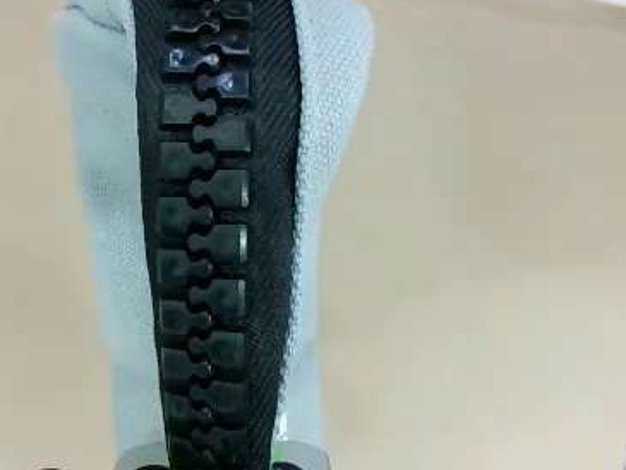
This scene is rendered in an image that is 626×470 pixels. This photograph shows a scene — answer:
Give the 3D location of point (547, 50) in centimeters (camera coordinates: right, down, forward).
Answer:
(16.5, -12.5, 39.8)

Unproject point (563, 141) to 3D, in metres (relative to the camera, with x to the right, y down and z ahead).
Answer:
(0.180, -0.065, 0.419)

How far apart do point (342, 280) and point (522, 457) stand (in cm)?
24.0

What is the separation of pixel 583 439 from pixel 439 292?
0.734 ft

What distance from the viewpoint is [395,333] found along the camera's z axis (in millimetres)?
429

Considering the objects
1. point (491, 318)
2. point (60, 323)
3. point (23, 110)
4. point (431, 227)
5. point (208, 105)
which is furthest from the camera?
point (491, 318)

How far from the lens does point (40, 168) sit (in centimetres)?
34.9

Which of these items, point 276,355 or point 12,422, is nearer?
point 276,355

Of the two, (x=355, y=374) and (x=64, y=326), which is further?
(x=355, y=374)

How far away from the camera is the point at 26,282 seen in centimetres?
36.5

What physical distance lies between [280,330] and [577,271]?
413 mm

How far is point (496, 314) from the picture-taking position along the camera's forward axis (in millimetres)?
443

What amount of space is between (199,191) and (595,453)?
0.552 meters

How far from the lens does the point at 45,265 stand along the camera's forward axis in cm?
36.5

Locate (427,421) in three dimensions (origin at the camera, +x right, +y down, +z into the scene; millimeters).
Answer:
(90, 140, 456)

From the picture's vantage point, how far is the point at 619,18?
404mm

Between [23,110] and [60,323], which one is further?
[60,323]

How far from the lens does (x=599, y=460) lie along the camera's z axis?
51.6cm

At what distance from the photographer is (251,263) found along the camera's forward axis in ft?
0.283

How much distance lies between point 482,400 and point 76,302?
308mm

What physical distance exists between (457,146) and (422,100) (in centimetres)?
3.9

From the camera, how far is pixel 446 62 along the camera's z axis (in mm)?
386

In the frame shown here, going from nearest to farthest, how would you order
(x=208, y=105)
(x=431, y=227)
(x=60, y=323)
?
(x=208, y=105) → (x=60, y=323) → (x=431, y=227)
